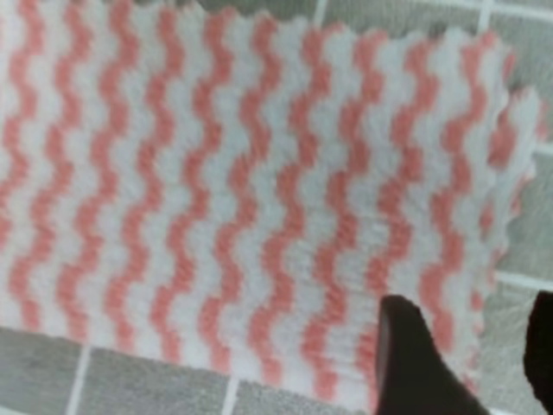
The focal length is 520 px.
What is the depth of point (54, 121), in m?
0.170
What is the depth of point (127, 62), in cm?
16.5
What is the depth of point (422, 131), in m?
0.152
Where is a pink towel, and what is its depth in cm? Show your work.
Position in the image: (223, 181)
Endpoints: (243, 378), (276, 21)
Size in the image = √((276 - 243)² + (378 - 21)²) = 359 px
Physical size ≈ 10.8 cm
Distance = focal length × physical size / size in the image = 520 × 10.8 / 359 = 15.6 cm
